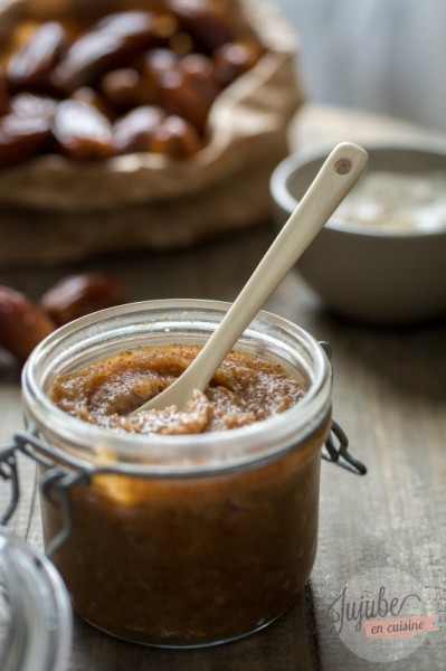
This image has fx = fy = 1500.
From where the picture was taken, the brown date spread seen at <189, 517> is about 0.397 m away.
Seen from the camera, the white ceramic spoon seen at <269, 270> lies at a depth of 0.437 m.
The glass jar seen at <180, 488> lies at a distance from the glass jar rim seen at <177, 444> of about 0.013 m.
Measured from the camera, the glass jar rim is 0.390 m away.
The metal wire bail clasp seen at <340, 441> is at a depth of 0.451 m.
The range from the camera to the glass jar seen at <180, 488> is 0.394 m.
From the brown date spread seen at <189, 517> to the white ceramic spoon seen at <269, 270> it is 0.081 m.
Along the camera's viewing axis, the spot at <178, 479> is 0.391 m out.
